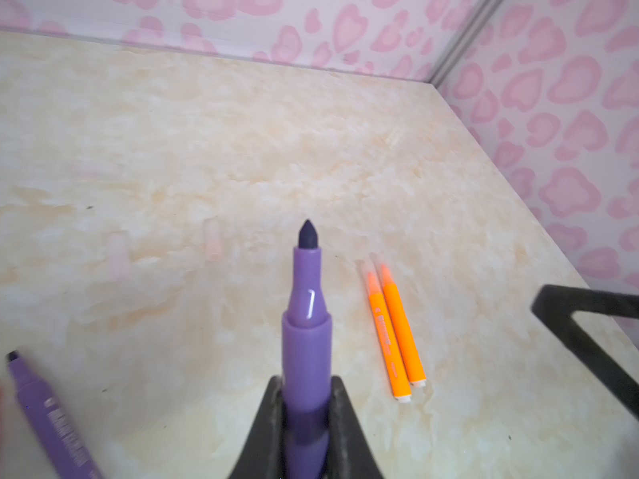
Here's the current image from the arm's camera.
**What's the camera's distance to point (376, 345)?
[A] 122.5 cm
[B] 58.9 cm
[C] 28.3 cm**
[C] 28.3 cm

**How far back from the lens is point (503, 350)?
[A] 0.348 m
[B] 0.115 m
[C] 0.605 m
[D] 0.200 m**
[A] 0.348 m

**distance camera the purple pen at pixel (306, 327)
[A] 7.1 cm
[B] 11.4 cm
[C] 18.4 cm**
[A] 7.1 cm

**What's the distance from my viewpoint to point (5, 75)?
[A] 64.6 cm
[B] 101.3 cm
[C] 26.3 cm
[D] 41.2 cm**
[C] 26.3 cm

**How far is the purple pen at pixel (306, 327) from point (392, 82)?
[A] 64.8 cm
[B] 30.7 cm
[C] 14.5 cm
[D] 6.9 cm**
[A] 64.8 cm

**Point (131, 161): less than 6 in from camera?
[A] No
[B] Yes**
[A] No

